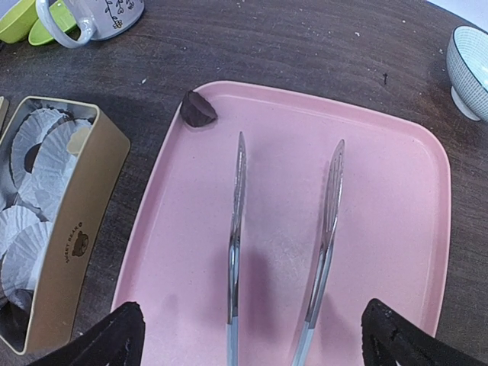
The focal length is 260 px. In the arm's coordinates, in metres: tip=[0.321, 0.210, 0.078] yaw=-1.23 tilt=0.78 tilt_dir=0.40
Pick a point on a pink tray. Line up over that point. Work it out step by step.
Pink tray: at (393, 228)
Where the gripper would land: (257, 303)
Offset right in the picture ≈ 0.098 m
Offset up in the picture ≈ 0.043 m
Picture right, in the arm's axes = (cos(yaw), sin(yaw)) = (cos(-1.23), sin(-1.23)) = (0.334, -0.942)
Picture up, in the arm's axes = (-sin(yaw), cos(yaw)) = (0.942, 0.334)
Move = offset right × picture right + offset up × picture up = 0.098 × (0.334, -0.942) + 0.043 × (0.942, 0.334) = (0.073, -0.078) m
Target = tip + move = (0.321, 0.210) + (0.073, -0.078) = (0.394, 0.132) m
Length of the move = √(0.073² + (-0.078)²) = 0.107 m
Already lined up (within 0.02 m)? 0.107 ≥ 0.02, so no
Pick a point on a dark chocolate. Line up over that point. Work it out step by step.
Dark chocolate: at (197, 112)
Where the gripper would land: (257, 303)
Offset right in the picture ≈ -0.038 m
Offset up in the picture ≈ 0.125 m
Picture right, in the arm's axes = (cos(yaw), sin(yaw)) = (cos(-1.23), sin(-1.23)) = (0.334, -0.942)
Picture up, in the arm's axes = (-sin(yaw), cos(yaw)) = (0.942, 0.334)
Move = offset right × picture right + offset up × picture up = -0.038 × (0.334, -0.942) + 0.125 × (0.942, 0.334) = (0.105, 0.078) m
Target = tip + move = (0.321, 0.210) + (0.105, 0.078) = (0.426, 0.288) m
Length of the move = √(0.105² + 0.078²) = 0.131 m
Already lined up (within 0.02 m)? 0.131 ≥ 0.02, so no
